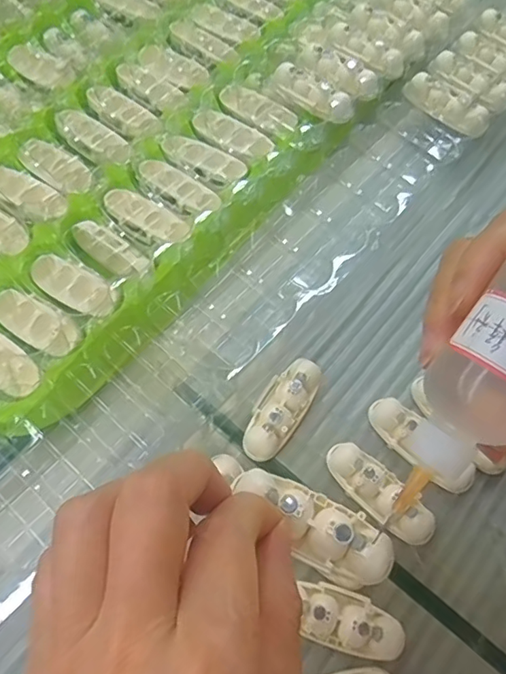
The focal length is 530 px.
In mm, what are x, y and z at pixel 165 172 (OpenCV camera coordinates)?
(-58, -110, 355)

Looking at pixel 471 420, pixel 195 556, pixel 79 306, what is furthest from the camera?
pixel 79 306

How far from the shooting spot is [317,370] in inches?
12.00

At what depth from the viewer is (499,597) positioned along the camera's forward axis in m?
0.267

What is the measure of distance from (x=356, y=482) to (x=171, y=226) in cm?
18.8

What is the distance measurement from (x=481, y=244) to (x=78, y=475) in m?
0.206

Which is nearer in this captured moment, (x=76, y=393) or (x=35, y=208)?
(x=76, y=393)

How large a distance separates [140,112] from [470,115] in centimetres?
23.0

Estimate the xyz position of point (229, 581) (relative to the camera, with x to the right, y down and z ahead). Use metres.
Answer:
(-0.006, 0.063, 0.137)

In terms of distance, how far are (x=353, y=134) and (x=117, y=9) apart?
22.4 cm

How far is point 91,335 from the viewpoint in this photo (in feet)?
0.942

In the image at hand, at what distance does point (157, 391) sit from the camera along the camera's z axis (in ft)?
0.951

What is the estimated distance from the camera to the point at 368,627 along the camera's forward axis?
0.811ft

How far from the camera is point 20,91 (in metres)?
0.396

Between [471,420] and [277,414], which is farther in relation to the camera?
[277,414]

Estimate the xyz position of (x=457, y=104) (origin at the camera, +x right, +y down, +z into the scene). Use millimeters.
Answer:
(140, -159, 366)

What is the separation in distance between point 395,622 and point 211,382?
0.497 feet

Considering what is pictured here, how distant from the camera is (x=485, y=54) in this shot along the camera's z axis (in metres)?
0.392

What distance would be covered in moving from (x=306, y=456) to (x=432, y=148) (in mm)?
227

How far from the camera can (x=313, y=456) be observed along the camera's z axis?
0.295m

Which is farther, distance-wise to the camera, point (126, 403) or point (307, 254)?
point (307, 254)

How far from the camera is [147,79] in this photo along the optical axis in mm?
399

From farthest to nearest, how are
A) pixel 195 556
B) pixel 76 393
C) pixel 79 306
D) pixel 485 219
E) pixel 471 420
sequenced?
1. pixel 485 219
2. pixel 79 306
3. pixel 76 393
4. pixel 471 420
5. pixel 195 556
